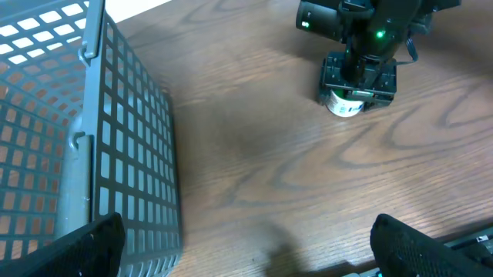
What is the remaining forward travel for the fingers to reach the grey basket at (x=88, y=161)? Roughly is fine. 10 cm
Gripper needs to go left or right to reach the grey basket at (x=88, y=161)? left
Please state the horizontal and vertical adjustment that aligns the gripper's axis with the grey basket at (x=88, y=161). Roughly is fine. left by 13 cm / down by 3 cm
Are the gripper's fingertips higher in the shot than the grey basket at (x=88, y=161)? no
